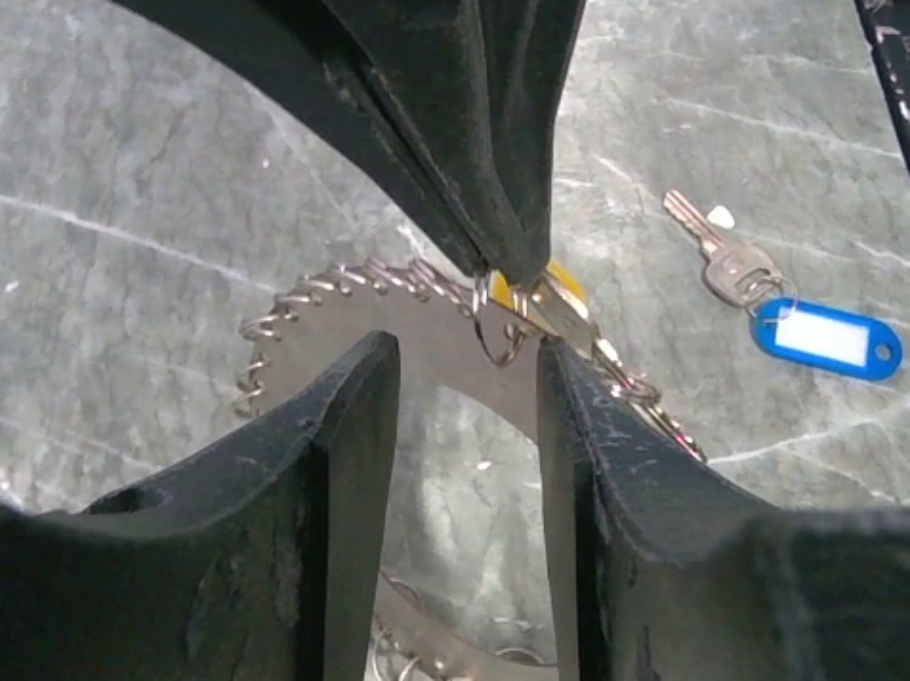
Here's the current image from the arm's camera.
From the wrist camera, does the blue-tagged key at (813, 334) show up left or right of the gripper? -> right
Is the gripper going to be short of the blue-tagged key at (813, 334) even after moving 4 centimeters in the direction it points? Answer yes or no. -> Yes
